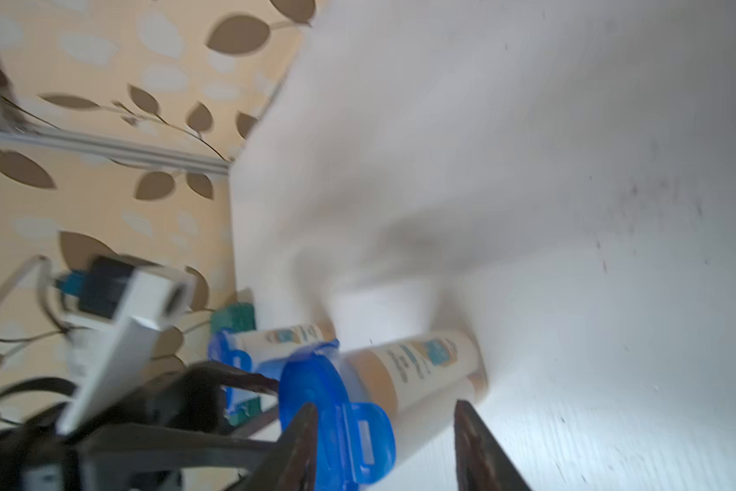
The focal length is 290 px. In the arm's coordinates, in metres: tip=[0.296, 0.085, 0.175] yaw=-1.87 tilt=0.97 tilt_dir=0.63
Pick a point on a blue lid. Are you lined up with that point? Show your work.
Blue lid: pixel (354, 458)
Spot straight below the gripper: (567, 340)
Error right in the picture ≈ -0.063 m
Error up in the picture ≈ -0.052 m
Picture right, in the arm's axes = (cos(yaw), sin(yaw)) = (cos(-1.87), sin(-1.87)) = (-0.295, -0.956)
Picture up, in the arm's axes = (-sin(yaw), cos(yaw)) = (0.956, -0.295)
Move = error right · picture right + error up · picture up = -0.063 · (-0.295, -0.956) + (-0.052) · (0.956, -0.295) = (-0.031, 0.076) m
Goal = tip + move = (0.296, 0.085) + (-0.031, 0.076) = (0.265, 0.161) m
Length of the move = √((-0.031)² + 0.076²) = 0.082 m
Lined up (within 0.02 m)? 0.082 ≥ 0.02, so no
